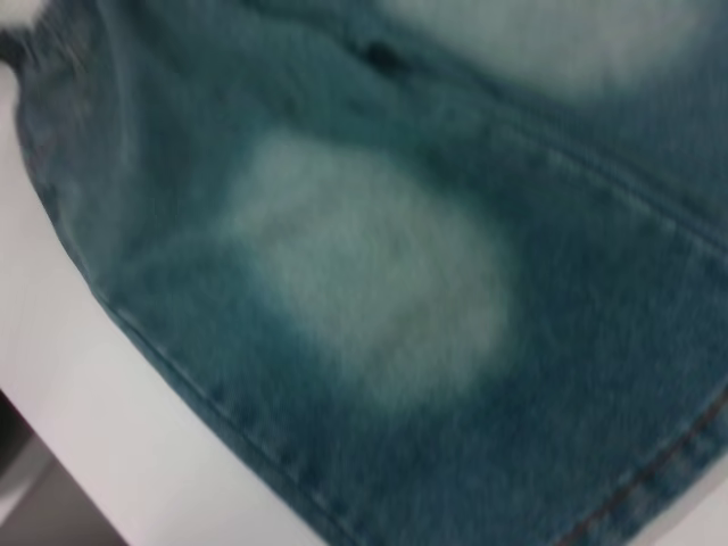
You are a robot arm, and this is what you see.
The distance from the camera to the point at [110, 230] minus the distance to the point at [214, 344] comes out to 5.7 cm.
The distance from the camera to the faded leg at [375, 274] minus the distance to the point at [587, 452] comes out to 6.2 cm.
From the point at [259, 68] to the faded leg at [375, 274] it is 14.8 cm.
From where the picture was taken, the point at [197, 347] is about 34.6 cm away.
Seen from the camera, the point at [259, 68] lies at a depth of 38.4 cm.
The depth of the point at [192, 243] is 36.9 cm.
Seen from the camera, the point at [140, 463] lies at a depth of 34.5 cm.
